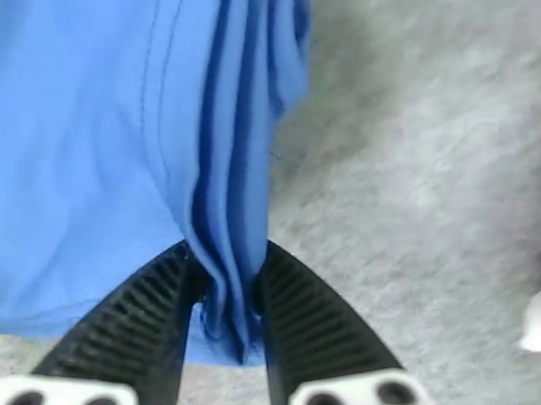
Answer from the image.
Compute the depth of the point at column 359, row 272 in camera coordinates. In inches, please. 7.9 in
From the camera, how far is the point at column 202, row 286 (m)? 0.126 m
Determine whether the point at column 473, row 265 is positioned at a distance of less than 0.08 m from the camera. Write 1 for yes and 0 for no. 0
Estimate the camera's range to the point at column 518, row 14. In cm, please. 15.1 cm
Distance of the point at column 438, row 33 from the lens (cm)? 15.5 cm
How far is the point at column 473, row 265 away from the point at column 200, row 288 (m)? 0.127 m
